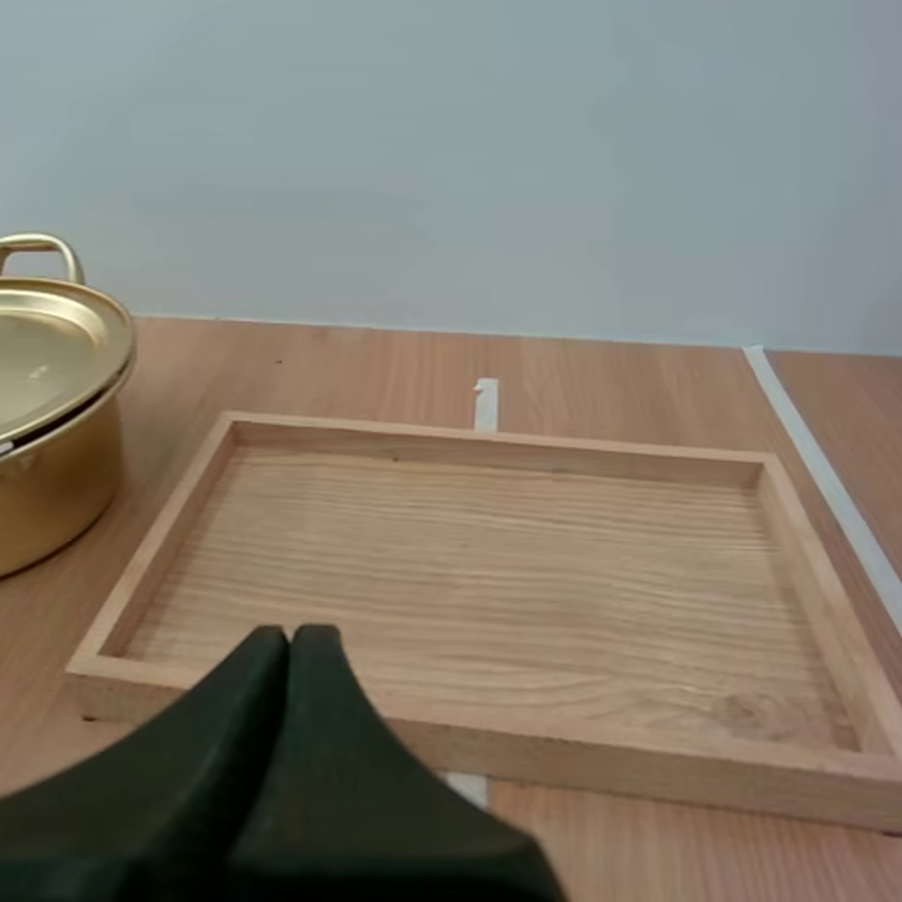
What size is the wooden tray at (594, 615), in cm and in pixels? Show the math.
True size ~ 25.9 cm
Opposite edges: (139, 549), (869, 647)
Size in pixels = sqrt((869 - 139)**2 + (647 - 549)**2) = 737 px
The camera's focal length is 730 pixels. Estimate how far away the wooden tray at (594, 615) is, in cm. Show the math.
Distance from the camera = focal length * true size / size in pixels = 730 * 25.9 / 737 = 25.7 cm
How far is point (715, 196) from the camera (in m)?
0.405
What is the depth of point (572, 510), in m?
0.320
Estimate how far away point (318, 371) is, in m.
0.441
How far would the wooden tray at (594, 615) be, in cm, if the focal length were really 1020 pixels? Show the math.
Distance from the camera = focal length * true size / size in pixels = 1020 * 25.9 / 737 = 35.8 cm
